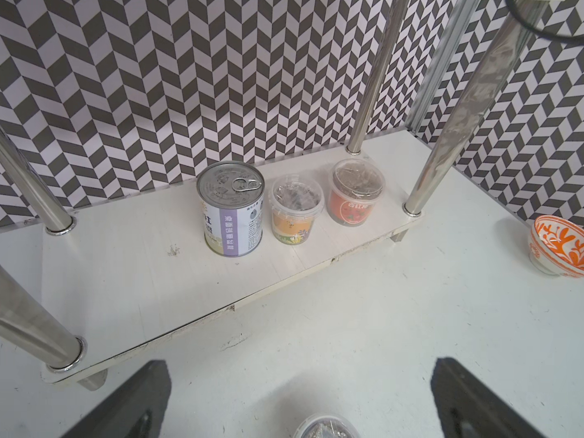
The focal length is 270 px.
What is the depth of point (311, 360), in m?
0.341
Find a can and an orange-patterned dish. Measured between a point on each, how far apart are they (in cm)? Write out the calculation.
Can: pixel (229, 185), depth ≈ 30.8 cm
Orange-patterned dish: pixel (583, 255), depth ≈ 46.6 cm
Offset in the image plane ≈ 57.1 cm
Depth offset = 46.6 - 30.8 = 15.8 cm
Distance = sqrt(offset in the image plane^2 + depth offset^2) = sqrt(57.1^2 + 15.8^2) = 59.2 cm
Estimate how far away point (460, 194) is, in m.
0.594
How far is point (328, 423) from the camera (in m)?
0.251
